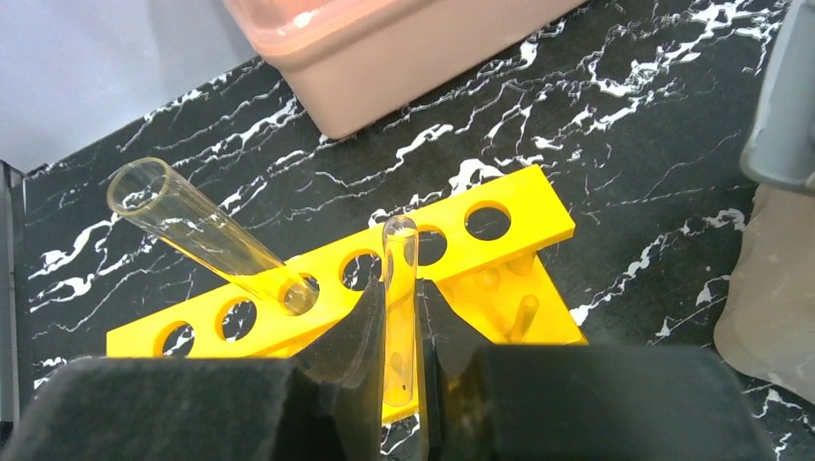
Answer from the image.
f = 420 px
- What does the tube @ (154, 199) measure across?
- 0.018 m.
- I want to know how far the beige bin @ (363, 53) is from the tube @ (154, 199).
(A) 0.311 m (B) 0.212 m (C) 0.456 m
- B
